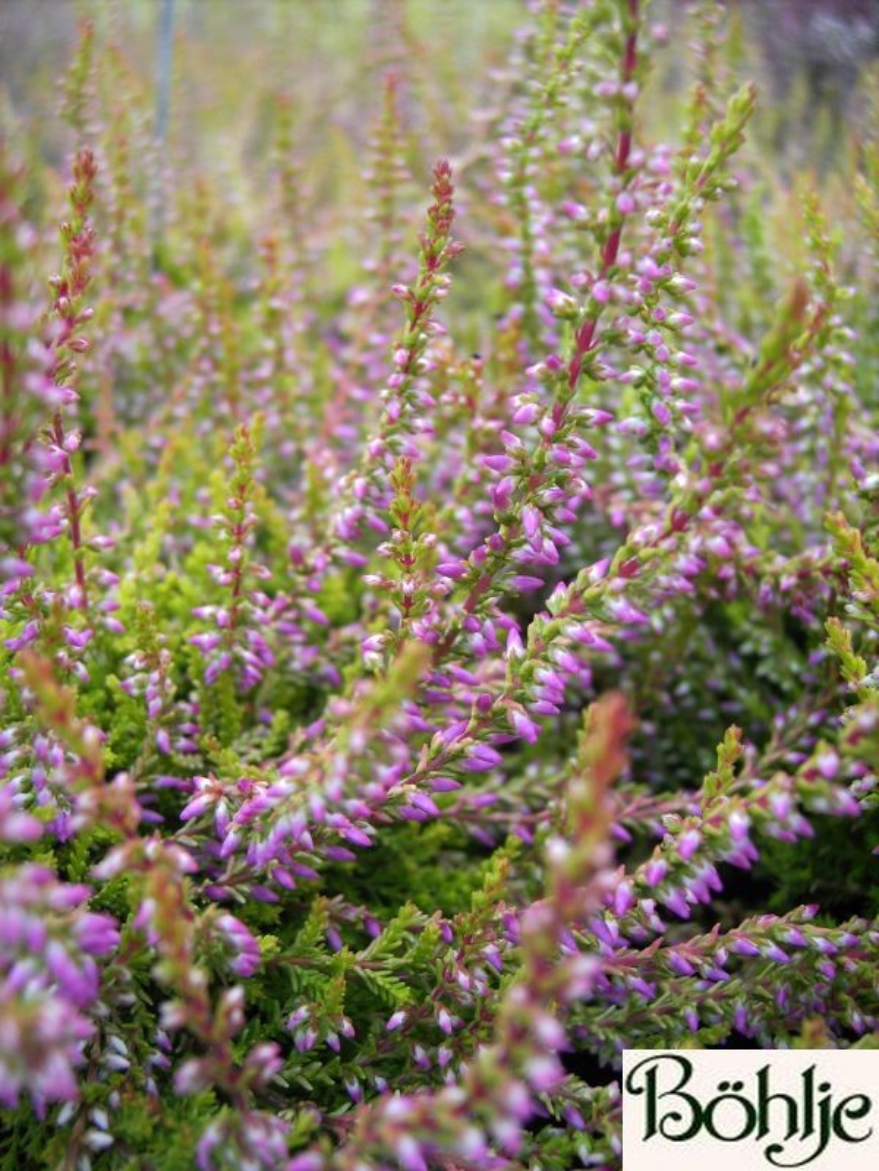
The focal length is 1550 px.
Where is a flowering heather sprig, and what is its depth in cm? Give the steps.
Location: (68, 362)
Edge pixels: (72, 608), (81, 151)
Apparent size = sqrt((81 - 72)^2 + (608 - 151)^2) = 457 px
Actual size ≈ 9.0 cm
Depth = focal length * actual size / apparent size = 1550 * 9.0 / 457 = 30.5 cm
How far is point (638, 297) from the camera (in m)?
0.296
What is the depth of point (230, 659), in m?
0.350
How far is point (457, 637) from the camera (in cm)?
31.7
